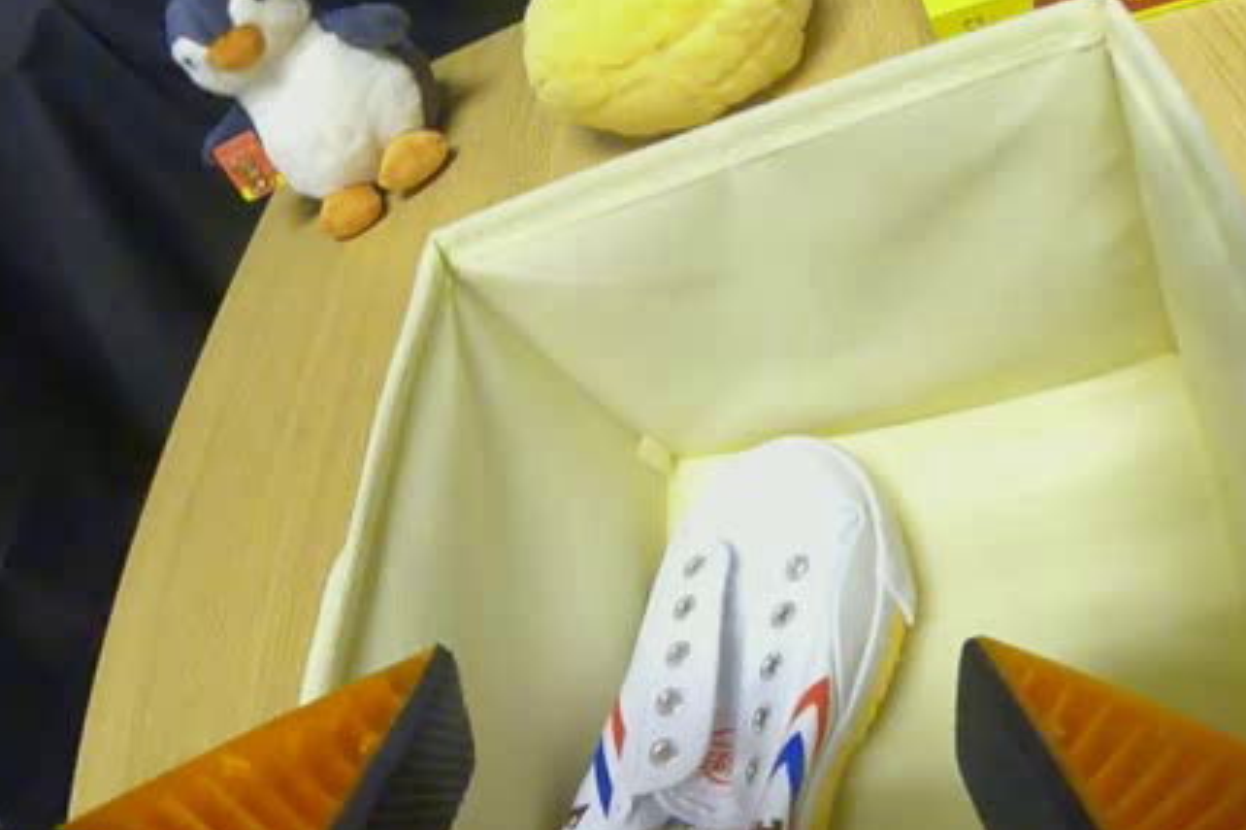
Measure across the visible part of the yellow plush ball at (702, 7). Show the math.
Actual span ≈ 14.2 cm
Edges: (528, 7), (807, 7)
Span in pixels = 807 - 528 = 279 px
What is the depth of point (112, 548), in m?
0.850
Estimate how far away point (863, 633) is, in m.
0.256
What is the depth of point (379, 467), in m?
0.210
